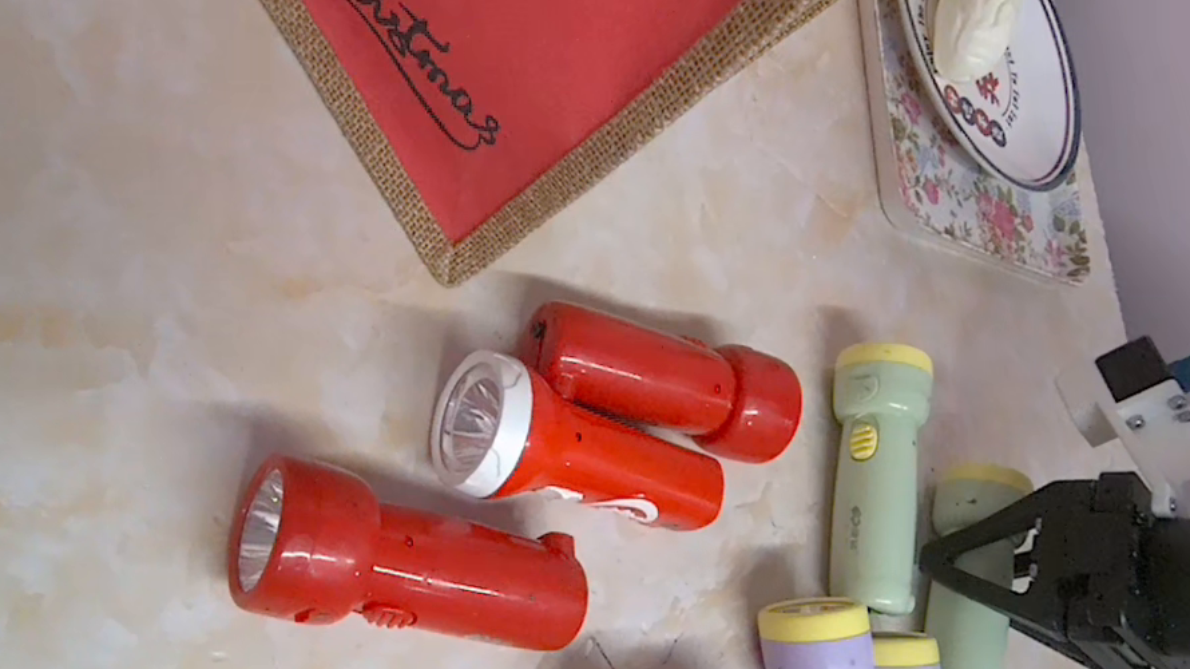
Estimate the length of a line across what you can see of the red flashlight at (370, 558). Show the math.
True size ≈ 12.4 cm
Opposite edges: (233, 524), (586, 612)
Size in pixels = √((586 − 233)² + (612 − 524)²) = 364 px
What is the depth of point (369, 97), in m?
0.333
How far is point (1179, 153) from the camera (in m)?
0.718
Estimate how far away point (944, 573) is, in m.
0.446
